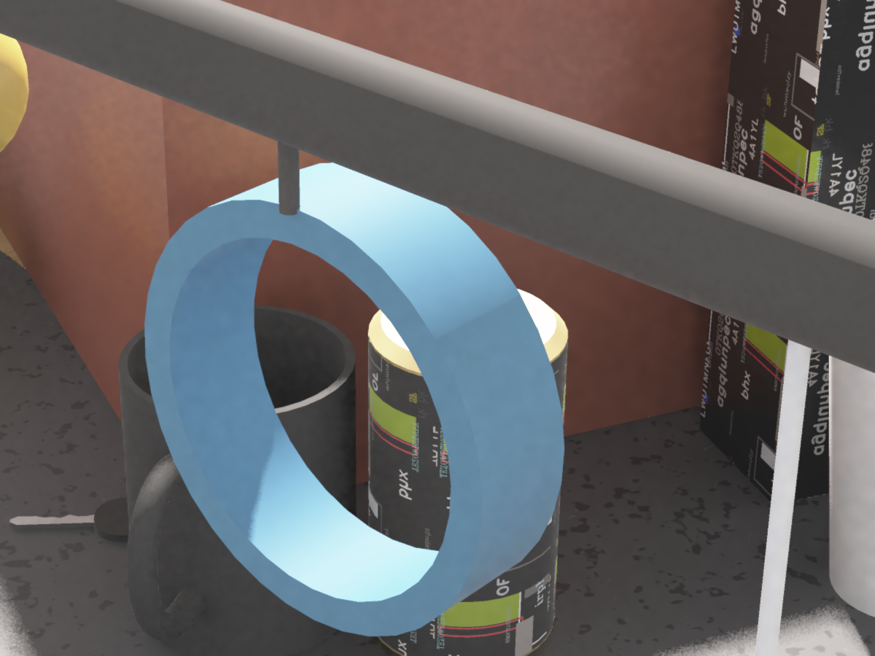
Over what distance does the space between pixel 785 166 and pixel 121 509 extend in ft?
0.931

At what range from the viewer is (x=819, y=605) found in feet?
2.441

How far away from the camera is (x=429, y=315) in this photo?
1.195 ft

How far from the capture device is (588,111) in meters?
0.781

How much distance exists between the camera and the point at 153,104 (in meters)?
0.715

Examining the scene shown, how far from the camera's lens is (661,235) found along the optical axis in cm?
30.4

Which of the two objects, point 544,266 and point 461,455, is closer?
point 461,455

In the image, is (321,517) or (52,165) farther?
(52,165)

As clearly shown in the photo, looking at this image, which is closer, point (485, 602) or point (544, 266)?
point (485, 602)

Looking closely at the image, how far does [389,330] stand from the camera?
2.190 ft

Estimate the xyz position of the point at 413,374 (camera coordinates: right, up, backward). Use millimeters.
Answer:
(-8, -15, -653)

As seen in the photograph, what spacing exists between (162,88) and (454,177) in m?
0.073

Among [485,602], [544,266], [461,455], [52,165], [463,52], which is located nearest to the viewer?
[461,455]

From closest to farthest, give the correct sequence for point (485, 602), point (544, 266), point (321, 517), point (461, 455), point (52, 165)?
point (461, 455) → point (321, 517) → point (485, 602) → point (544, 266) → point (52, 165)

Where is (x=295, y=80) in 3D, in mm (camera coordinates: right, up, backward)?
(-24, 42, -351)

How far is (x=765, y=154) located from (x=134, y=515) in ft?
0.903

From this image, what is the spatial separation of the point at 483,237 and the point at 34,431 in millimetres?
209

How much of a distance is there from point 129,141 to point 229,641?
189 mm

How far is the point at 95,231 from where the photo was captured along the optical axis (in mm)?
832

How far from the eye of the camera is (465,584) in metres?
0.382

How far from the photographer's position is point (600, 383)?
842 mm

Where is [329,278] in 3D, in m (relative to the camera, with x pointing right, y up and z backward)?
(-0.040, 0.018, -0.765)

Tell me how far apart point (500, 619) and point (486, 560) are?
0.318 meters
